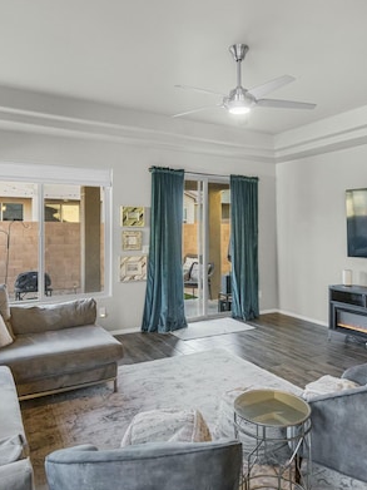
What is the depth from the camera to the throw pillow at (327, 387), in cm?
250.0
